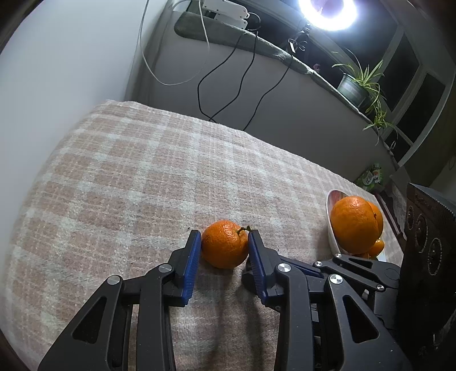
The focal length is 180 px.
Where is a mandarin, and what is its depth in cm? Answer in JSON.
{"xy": [225, 244], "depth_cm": 11.6}
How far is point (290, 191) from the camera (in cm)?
23.6
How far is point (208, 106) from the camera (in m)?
0.480
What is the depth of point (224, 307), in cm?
10.6
